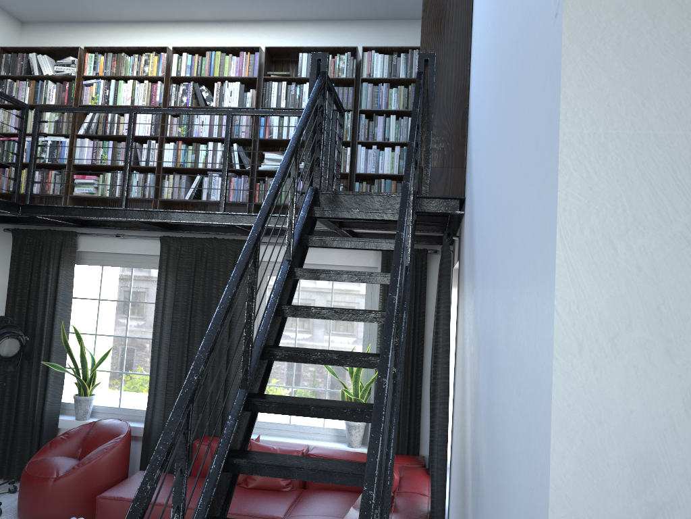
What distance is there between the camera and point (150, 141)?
5571 mm

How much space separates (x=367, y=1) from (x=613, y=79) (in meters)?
4.90

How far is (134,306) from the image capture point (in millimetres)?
5861

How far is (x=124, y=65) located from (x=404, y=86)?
105 inches

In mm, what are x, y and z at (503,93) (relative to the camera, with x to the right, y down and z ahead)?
(395, -353, 1491)

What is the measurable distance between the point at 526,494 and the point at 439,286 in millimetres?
2858

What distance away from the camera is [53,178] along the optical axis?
18.6 feet

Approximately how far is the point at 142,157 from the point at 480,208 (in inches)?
168

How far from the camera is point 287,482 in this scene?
4.77 m

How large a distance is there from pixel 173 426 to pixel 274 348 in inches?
33.8

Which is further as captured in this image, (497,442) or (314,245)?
(314,245)

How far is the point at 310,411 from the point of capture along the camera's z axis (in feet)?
7.40

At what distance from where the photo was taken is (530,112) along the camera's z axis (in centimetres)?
103

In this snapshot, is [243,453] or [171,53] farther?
[171,53]

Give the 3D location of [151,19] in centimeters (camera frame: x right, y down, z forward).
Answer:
(-193, -214, 594)

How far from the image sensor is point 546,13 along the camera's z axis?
0.90m

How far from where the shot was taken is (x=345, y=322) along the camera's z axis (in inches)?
218

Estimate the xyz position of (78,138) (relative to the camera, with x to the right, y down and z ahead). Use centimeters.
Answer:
(-255, -93, 572)

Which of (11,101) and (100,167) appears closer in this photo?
(11,101)

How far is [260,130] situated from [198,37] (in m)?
1.30

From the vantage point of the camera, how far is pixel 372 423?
5.29 feet

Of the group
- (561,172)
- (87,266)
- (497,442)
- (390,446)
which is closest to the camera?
(561,172)

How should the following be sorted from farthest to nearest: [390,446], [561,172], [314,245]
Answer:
1. [314,245]
2. [390,446]
3. [561,172]
